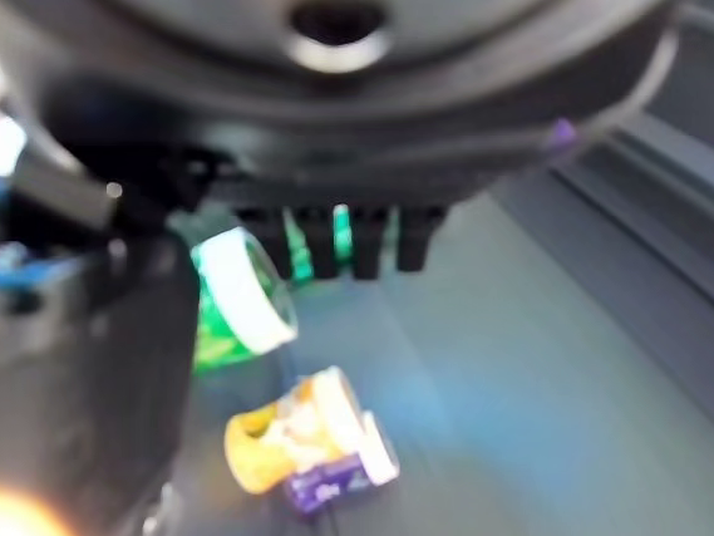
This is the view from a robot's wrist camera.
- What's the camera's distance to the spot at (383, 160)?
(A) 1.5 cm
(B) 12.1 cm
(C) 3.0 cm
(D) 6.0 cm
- D
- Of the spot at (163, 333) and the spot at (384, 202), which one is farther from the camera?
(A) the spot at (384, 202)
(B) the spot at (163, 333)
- A
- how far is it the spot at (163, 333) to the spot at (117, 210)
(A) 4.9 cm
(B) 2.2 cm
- B
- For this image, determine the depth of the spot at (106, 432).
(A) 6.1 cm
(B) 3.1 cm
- A
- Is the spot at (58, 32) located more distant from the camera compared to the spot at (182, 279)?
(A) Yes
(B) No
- B
